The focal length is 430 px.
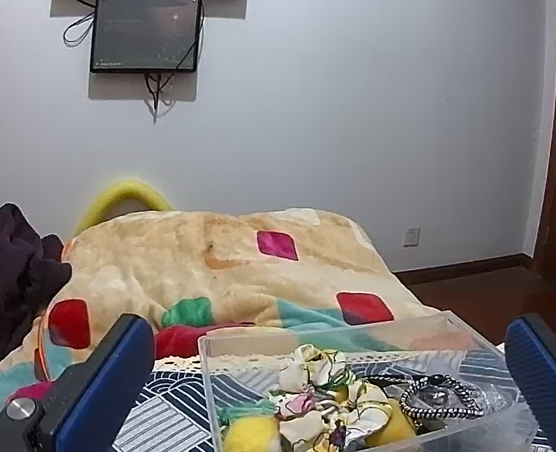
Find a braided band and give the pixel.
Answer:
(438, 398)

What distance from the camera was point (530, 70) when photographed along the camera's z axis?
6.322 feet

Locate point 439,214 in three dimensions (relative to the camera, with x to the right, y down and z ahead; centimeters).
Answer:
(79.3, -5.2, 201.8)

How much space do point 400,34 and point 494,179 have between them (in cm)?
94.1

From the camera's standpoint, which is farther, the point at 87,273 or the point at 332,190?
the point at 332,190

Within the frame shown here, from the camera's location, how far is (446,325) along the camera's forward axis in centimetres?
41.4

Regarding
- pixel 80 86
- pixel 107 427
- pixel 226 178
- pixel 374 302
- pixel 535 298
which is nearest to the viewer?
pixel 107 427

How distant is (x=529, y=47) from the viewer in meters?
1.89

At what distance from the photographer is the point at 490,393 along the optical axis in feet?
1.08

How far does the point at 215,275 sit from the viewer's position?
0.79m

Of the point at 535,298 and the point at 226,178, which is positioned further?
the point at 535,298

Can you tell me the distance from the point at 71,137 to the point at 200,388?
4.437ft

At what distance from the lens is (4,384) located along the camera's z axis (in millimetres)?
539

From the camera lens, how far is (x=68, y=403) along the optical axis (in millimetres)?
77

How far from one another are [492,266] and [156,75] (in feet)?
6.54

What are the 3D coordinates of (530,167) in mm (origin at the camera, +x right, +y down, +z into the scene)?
(1424, -318, 2118)

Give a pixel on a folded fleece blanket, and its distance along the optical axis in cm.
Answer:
(227, 270), 80.2 cm

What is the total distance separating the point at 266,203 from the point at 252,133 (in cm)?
29.0

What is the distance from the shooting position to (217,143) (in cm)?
162.3
